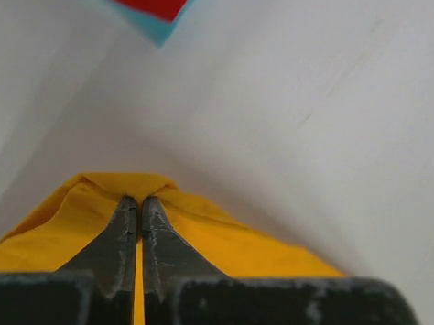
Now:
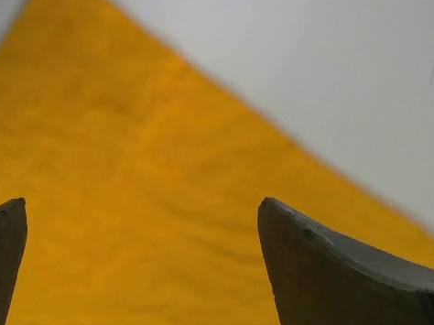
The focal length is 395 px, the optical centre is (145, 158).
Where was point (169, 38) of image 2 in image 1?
[307, 154]
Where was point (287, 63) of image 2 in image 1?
out of view
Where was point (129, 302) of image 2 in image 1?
out of view
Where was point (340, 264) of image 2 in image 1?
on the gripper
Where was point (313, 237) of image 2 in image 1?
on the gripper
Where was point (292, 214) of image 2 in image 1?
on the gripper
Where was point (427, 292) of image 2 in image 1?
on the gripper
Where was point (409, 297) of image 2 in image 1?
on the gripper
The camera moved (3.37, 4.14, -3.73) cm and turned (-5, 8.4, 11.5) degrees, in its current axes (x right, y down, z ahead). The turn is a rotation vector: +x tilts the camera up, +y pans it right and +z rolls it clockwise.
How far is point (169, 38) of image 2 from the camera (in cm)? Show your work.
Match in image 1: (307, 154)
Lens distortion: small
With the camera's turn undone = (307, 154) rotated by (5, -8.4, -11.5) degrees = (237, 95)
Disparity in x = 237 - 169 = 68 px
Pixels from centre = 237 - 145 = 92 px
Depth = (focal length * move right - pixels from centre * move ahead) / disparity = (395 * 3.37 - 92 * (-3.73)) / 68 = (1331.15 - (-343.16)) / 68 = 1674.31 / 68 = 24.6 cm
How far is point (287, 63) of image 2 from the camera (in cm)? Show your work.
Match in image 1: out of view, so can't triangulate
Depth ≈ 26.2 cm
